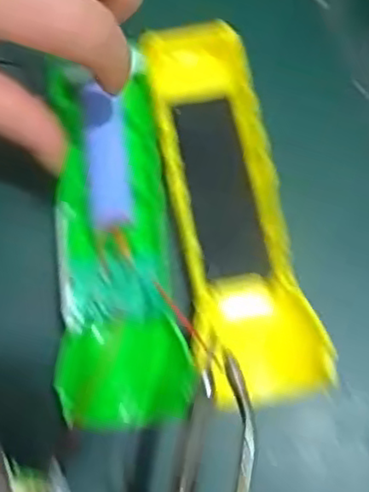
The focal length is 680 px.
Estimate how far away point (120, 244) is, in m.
0.271
